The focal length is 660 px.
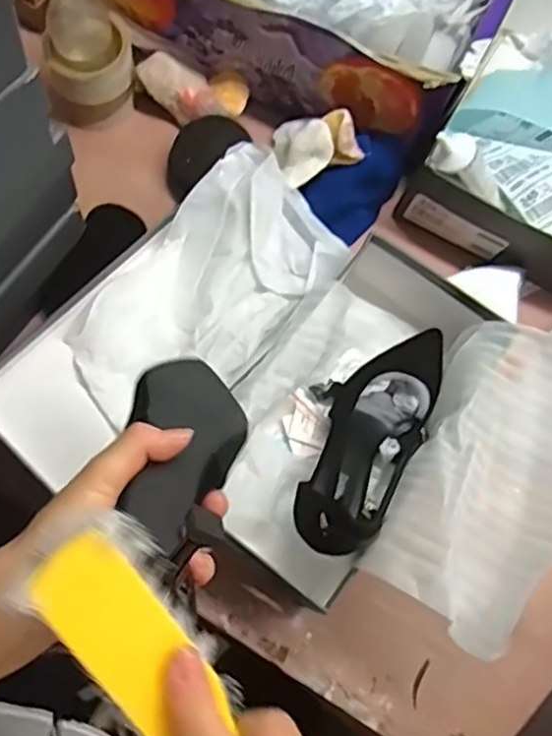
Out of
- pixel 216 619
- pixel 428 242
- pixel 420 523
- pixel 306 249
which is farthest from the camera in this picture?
pixel 428 242

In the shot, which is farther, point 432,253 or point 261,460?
point 432,253

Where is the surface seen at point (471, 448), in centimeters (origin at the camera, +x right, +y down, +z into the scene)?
(15.3, 6.4, 55.0)

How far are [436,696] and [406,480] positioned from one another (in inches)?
7.91

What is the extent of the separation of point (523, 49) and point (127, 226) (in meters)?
0.504

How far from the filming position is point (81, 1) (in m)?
0.653

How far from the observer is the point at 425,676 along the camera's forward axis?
595mm

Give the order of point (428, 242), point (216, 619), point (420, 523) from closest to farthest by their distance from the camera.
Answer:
point (420, 523) < point (216, 619) < point (428, 242)

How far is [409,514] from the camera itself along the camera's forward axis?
52.6 centimetres

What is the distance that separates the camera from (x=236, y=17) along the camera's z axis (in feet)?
2.082

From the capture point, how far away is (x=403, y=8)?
1.929ft

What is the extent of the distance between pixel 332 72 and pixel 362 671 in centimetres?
55.4

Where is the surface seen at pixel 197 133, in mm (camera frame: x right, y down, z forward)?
(-84, -243, 681)

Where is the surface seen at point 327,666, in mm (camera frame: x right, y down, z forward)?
(42, 258, 578)

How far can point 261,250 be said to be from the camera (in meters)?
0.621

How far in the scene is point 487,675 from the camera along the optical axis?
1.973 feet

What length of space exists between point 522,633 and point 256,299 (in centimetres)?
38.3

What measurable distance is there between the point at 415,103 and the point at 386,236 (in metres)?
0.132

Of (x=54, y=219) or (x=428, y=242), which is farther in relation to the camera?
(x=428, y=242)

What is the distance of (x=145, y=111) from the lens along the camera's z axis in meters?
0.729

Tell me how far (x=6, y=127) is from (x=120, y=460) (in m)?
0.241

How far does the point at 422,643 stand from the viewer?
0.601 metres

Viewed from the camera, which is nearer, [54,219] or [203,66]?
[54,219]
